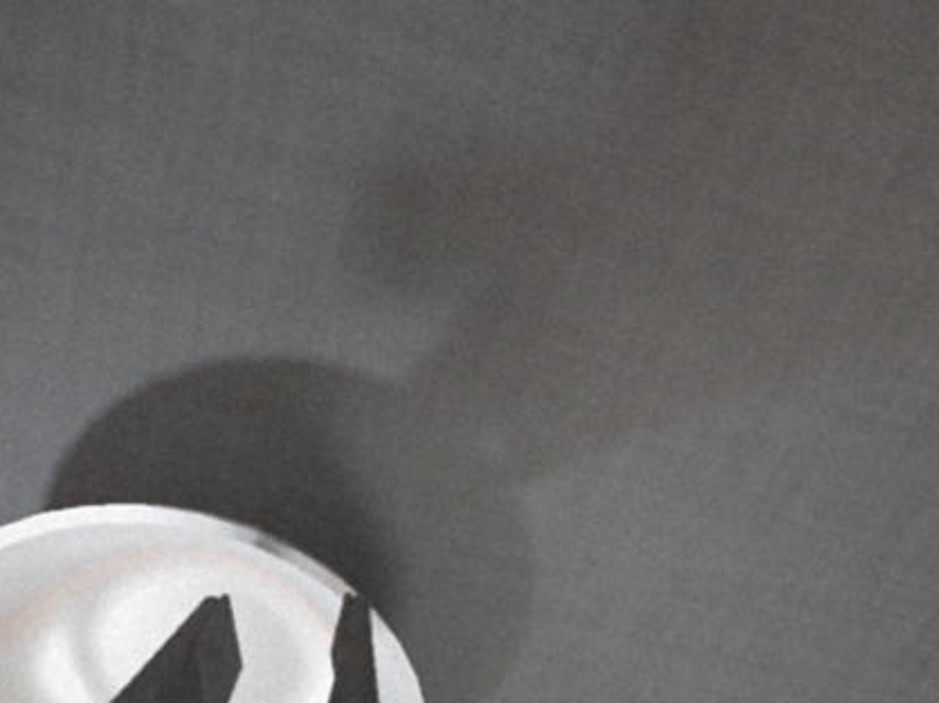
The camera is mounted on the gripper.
With respect to the fingers, the bowl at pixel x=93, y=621 is located on the left.
Depth-wise, along the approach, the spot at pixel x=594, y=587 lies in front of the fingers by 3cm.
Relative to the gripper, the spot at pixel x=594, y=587 is on the right.
To be in line with the spot at pixel x=659, y=663, the fingertips should slide 8cm to the right.
The gripper's vertical error to the spot at pixel x=659, y=663, expressed in its own frame, is 4cm down.
